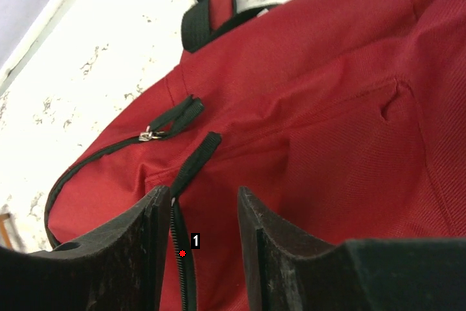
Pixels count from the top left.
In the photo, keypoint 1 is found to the left of the gripper.
